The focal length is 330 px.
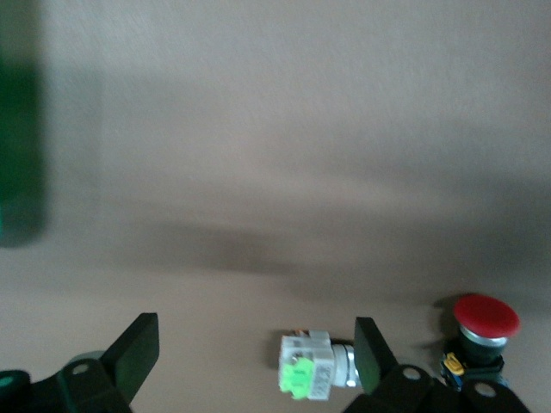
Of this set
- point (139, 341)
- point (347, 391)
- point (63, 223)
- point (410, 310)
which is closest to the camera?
point (139, 341)

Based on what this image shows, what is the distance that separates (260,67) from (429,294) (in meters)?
0.191

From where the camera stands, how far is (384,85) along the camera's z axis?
0.620 ft

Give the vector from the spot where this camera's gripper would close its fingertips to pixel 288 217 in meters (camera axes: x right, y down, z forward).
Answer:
(0.017, -0.058, 0.052)

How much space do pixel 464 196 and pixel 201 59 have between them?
181 mm

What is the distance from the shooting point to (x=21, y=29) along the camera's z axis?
0.575 ft

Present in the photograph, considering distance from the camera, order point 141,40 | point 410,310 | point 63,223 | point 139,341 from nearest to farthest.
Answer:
1. point 139,341
2. point 141,40
3. point 63,223
4. point 410,310

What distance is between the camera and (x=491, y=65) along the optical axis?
0.612 feet

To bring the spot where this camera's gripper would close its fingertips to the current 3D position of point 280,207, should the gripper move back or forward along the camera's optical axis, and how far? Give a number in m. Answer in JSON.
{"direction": "forward", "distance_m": 0.049}

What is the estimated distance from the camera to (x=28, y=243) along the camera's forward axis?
21.8 centimetres

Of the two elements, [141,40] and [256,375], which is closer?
[141,40]

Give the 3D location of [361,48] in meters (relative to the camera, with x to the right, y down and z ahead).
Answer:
(0.046, -0.089, 0.182)

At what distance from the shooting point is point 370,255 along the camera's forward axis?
8.93 inches

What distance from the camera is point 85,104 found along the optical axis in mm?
189

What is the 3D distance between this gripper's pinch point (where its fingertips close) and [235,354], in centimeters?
10.5

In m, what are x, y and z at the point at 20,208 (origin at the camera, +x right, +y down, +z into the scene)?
(-0.163, -0.001, 0.209)

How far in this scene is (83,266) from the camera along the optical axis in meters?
0.225

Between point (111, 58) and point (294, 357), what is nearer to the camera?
point (111, 58)

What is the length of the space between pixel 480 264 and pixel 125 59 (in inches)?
10.24

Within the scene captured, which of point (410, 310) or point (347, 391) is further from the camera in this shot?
point (347, 391)

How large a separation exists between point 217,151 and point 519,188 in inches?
7.58

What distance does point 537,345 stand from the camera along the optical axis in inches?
10.13

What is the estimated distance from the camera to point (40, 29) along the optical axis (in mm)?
176

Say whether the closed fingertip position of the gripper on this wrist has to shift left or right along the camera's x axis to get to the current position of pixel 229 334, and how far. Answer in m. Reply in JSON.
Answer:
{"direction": "left", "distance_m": 0.026}

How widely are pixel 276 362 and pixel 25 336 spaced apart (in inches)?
7.38

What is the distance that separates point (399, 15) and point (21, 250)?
272mm

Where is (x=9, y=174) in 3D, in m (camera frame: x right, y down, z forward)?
(-0.164, -0.022, 0.201)
